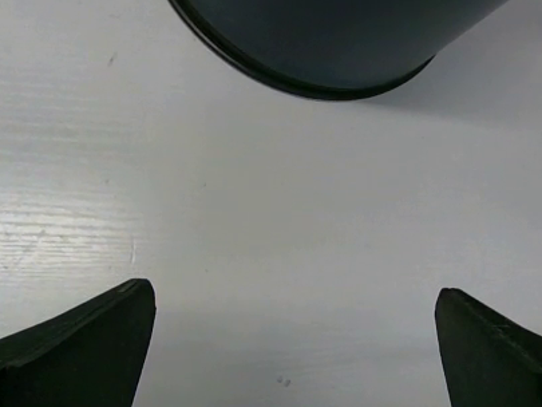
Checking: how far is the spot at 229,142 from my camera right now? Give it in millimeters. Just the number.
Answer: 321
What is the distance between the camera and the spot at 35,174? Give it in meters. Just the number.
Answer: 0.286
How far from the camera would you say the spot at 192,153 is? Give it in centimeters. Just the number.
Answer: 31.3
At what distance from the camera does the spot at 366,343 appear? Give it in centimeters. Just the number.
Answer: 32.7
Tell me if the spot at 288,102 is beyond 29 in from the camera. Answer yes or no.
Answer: No
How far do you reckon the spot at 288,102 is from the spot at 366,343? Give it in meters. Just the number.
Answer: 0.160
